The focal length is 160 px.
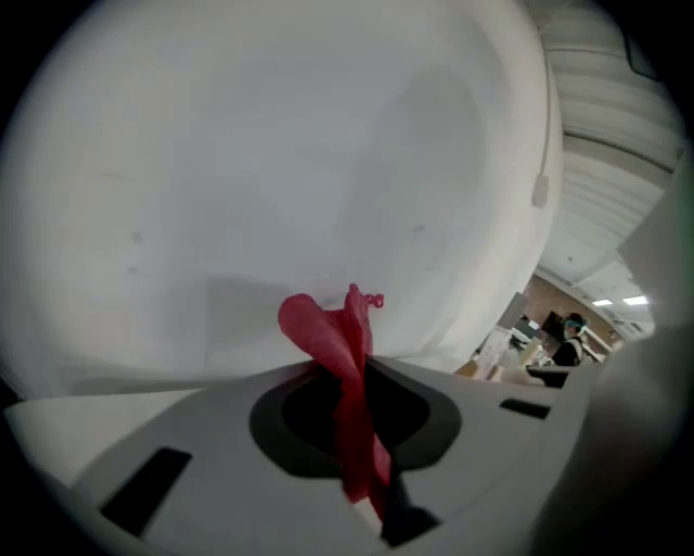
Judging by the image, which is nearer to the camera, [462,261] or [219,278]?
[219,278]

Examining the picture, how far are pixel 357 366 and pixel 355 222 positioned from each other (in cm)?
10.6

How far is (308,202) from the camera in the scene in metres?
0.107

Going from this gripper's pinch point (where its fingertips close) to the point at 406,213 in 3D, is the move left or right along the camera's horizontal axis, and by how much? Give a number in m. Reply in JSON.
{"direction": "right", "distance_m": 0.049}

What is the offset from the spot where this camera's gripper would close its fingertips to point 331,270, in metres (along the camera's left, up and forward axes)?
(0.022, 0.060, 0.032)

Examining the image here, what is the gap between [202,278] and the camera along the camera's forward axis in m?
0.095

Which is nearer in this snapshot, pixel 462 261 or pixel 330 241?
pixel 330 241

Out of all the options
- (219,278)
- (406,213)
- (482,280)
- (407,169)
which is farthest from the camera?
(482,280)

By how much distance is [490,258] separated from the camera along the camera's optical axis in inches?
12.30

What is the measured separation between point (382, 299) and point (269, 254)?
0.132 m

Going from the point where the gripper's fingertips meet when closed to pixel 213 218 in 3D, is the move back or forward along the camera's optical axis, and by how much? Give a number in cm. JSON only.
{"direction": "back", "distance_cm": 2.6}

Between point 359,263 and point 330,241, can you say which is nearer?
point 330,241

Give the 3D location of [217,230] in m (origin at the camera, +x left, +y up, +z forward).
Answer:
(0.085, 0.031, 0.088)

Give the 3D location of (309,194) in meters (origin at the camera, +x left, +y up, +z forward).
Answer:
(0.026, 0.058, 0.105)

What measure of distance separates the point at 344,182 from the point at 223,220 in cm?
8.7

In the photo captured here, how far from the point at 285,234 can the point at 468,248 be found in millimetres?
278

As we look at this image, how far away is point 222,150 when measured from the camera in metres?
0.069

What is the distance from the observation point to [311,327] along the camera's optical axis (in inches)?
3.76

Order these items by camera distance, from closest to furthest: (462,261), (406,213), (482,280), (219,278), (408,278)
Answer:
(219,278) < (406,213) < (408,278) < (462,261) < (482,280)

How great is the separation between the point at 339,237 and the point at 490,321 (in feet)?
3.698

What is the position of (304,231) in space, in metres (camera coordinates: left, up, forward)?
(0.032, 0.034, 0.116)

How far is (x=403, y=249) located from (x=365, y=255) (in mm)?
48

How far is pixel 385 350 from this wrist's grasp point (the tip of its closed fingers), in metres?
0.171

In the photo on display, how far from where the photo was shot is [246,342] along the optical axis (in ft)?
0.442

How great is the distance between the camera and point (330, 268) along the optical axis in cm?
14.0

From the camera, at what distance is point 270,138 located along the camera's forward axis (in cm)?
7.8

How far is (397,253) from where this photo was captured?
0.167 meters
